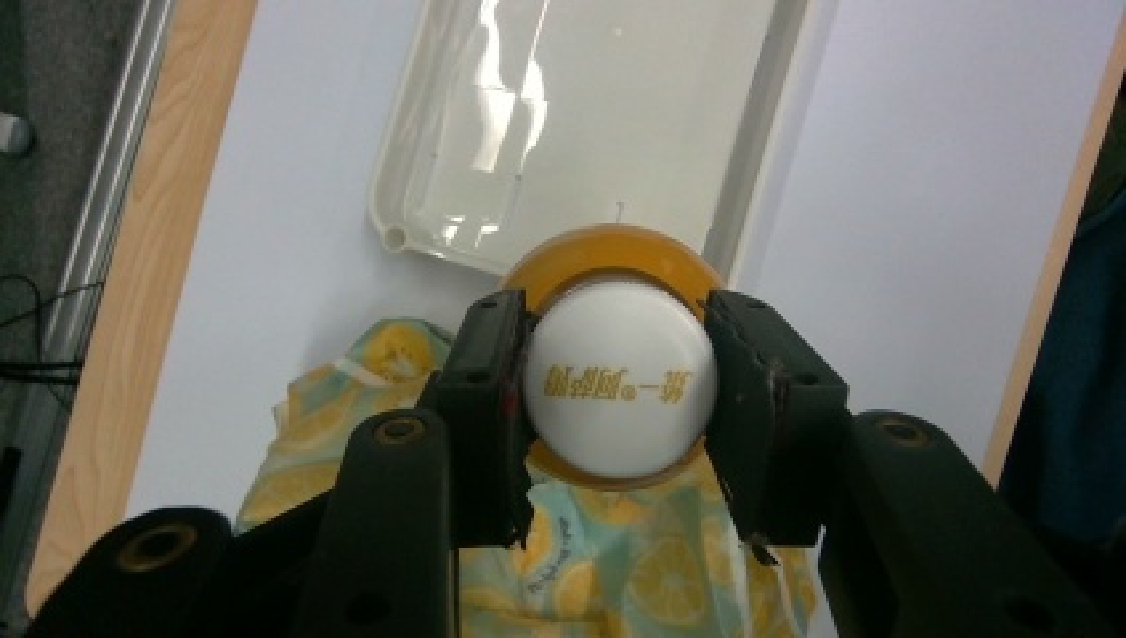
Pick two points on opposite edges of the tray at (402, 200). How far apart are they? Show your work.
Physical size: about 20.0 cm
Edge pixels: (386, 138), (736, 138)
Apparent size = 736 - 386 = 350 px
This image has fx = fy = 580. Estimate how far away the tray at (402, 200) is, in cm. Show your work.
Depth = focal length * physical size / apparent size = 580 * 20.0 / 350 = 33.1 cm
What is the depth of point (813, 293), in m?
0.328
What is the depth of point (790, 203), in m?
0.330
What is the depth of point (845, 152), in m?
0.326
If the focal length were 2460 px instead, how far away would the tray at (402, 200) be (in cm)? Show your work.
Depth = focal length * physical size / apparent size = 2460 * 20.0 / 350 = 140.6 cm
